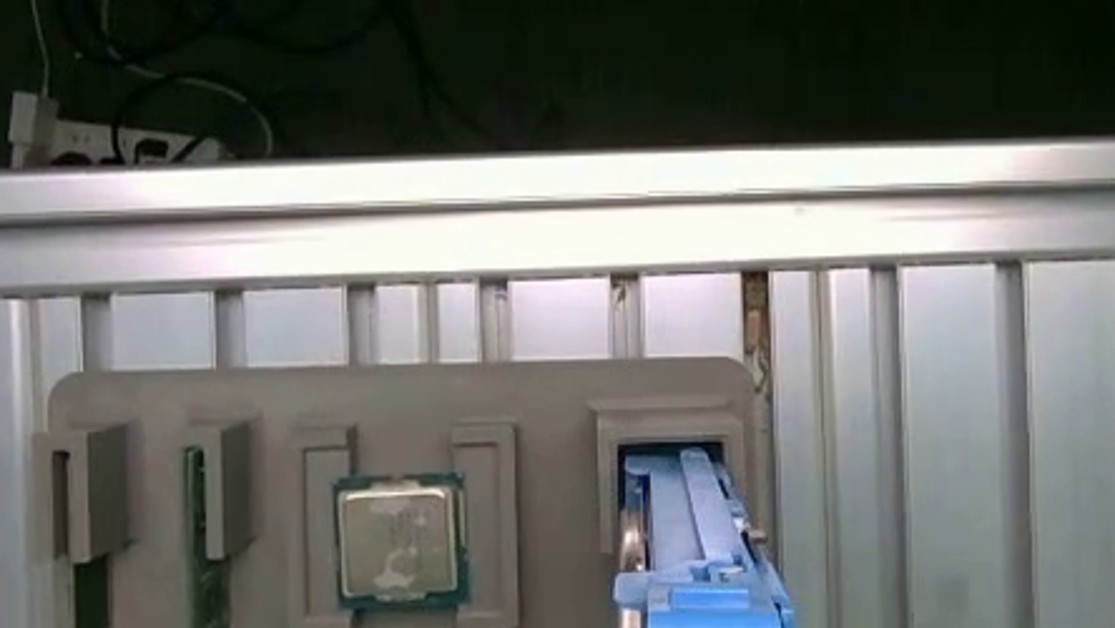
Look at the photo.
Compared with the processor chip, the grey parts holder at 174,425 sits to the left in the photo.
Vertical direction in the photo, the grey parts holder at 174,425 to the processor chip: down.
